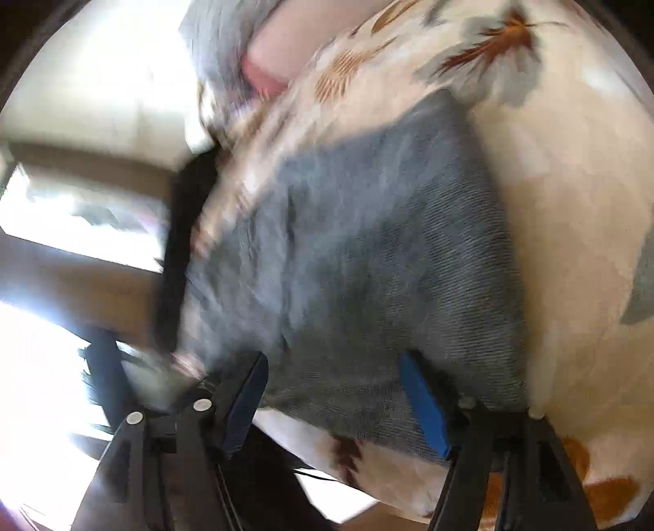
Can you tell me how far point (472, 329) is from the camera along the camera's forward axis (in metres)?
0.090

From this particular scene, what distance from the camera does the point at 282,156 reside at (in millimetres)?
356

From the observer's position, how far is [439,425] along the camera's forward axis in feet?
0.220

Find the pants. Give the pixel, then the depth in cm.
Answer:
(388, 262), 13.1 cm

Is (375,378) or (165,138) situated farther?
(165,138)

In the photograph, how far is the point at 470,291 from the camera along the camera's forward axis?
93 millimetres

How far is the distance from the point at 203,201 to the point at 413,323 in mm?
782

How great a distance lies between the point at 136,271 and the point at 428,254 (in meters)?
1.290

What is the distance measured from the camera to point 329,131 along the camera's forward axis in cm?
25.6

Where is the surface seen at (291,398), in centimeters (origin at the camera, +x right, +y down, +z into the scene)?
(-2.8, 7.9, 16.4)

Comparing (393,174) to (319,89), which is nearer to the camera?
(393,174)

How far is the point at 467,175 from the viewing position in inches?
3.89

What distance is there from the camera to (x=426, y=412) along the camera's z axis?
78mm

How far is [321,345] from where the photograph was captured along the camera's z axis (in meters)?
0.157

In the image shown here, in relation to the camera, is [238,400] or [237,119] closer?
[238,400]

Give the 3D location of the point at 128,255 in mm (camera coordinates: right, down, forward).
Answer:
(-1020, -159, 964)

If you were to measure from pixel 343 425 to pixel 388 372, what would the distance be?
0.044m

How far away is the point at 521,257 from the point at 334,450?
0.171 metres
